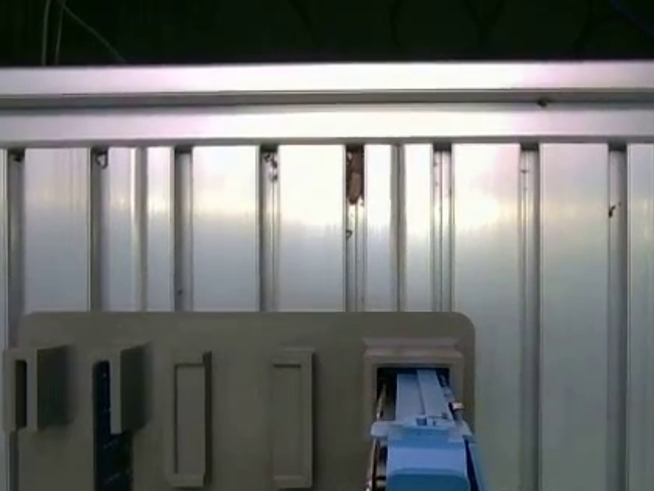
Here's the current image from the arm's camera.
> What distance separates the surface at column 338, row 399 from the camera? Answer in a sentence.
It's roughly 27.1 cm from the lens.
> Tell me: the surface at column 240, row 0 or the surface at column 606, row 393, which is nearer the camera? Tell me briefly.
Going with the surface at column 606, row 393.
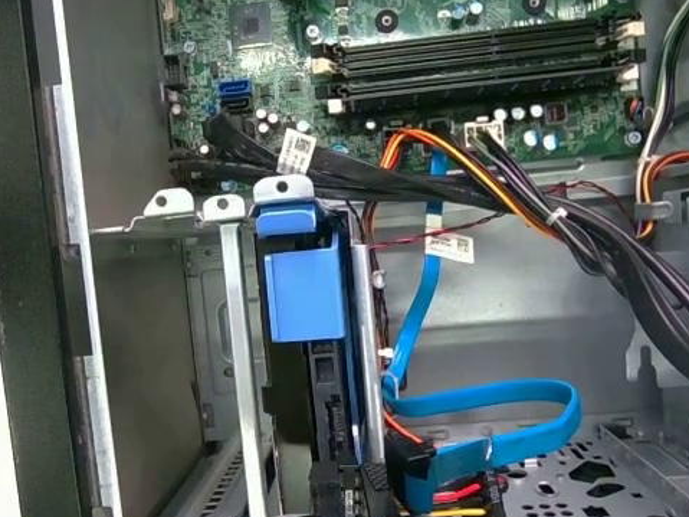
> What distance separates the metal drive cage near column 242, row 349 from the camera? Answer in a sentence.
It's roughly 17.0 cm from the lens.
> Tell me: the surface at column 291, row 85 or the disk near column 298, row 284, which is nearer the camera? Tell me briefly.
Going with the disk near column 298, row 284.
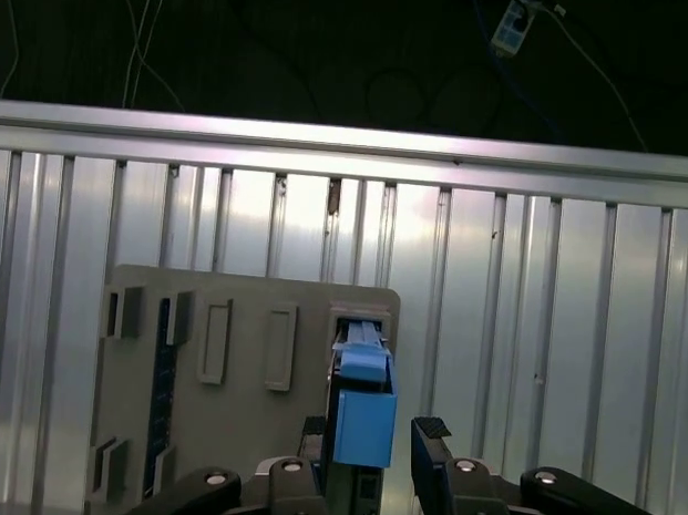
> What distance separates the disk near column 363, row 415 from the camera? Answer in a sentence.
It's roughly 15.6 cm from the lens.
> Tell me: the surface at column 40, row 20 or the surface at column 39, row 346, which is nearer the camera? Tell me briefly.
Going with the surface at column 39, row 346.
